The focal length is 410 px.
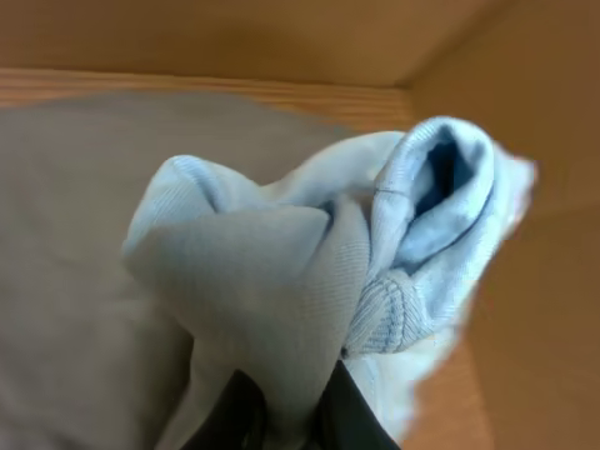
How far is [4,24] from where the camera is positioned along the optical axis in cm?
24.9

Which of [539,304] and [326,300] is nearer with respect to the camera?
[326,300]

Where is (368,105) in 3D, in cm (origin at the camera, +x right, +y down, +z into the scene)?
(6.8, -12.0, 40.7)

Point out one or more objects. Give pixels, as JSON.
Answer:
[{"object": "light blue garment", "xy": [306, 275]}]

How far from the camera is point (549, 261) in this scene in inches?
12.08

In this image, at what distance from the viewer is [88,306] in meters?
0.258

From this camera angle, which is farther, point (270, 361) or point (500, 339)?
point (500, 339)

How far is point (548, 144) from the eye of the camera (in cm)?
29.7

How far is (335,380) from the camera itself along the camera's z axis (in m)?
0.075

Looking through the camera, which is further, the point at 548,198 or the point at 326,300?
the point at 548,198

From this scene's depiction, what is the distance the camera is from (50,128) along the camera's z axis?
0.273 metres

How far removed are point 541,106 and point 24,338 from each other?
0.381 meters

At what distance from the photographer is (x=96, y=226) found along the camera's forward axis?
270mm

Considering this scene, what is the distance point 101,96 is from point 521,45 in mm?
315

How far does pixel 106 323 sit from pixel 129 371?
0.034m

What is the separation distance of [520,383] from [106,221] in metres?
0.351

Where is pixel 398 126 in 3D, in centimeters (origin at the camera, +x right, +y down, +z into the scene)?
(10.0, -10.0, 41.5)

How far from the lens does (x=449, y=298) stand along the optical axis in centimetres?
10.2
